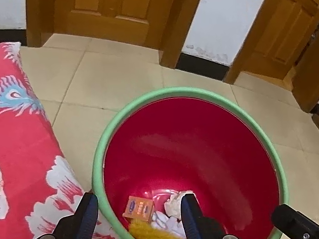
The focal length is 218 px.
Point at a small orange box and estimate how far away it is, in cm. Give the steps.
Pixel: (138, 207)
Edge pixels: (125, 207), (152, 213)
Span in pixels = √((152 - 125)² + (213 - 207)²) = 28 px
Physical span ≈ 5.2 cm
Depth = focal length × physical span / span in pixels = 218 × 5.2 / 28 = 40.5 cm
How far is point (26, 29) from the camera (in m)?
1.087
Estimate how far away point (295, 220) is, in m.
0.122
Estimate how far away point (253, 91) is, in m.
1.442
